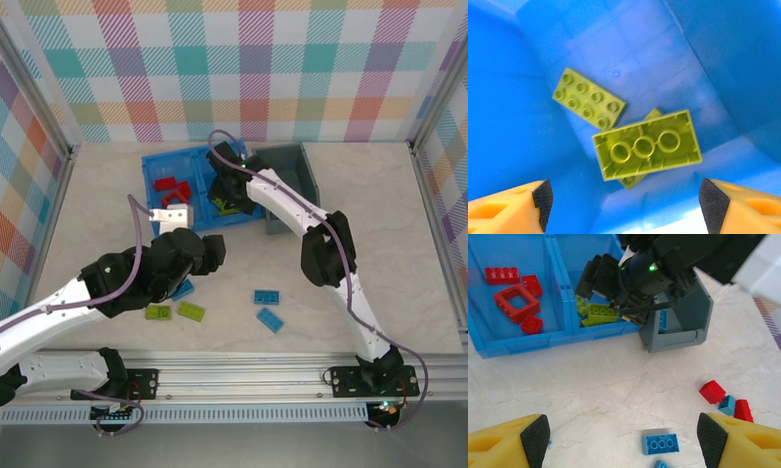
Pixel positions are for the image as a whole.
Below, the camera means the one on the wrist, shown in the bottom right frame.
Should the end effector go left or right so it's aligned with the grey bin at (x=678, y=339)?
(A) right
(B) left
(A)
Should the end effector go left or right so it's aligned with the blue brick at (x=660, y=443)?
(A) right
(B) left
(A)
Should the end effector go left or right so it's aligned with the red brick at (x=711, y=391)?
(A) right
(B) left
(A)
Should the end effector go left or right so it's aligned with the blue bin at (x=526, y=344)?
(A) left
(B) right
(A)
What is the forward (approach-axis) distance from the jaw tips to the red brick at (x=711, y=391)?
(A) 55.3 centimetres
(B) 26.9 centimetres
(B)
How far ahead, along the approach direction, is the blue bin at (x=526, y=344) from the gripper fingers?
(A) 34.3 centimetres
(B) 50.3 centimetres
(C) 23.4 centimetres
(C)
